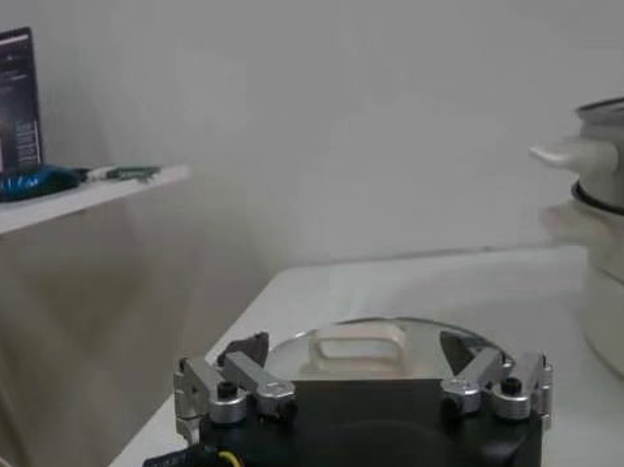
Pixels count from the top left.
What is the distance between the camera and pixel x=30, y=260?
93.1 centimeters
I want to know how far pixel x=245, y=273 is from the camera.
80.4 centimeters
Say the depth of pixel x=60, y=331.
96.3 centimeters
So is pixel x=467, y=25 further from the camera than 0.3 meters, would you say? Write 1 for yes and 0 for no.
1
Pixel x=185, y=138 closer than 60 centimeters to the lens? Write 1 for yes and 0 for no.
0
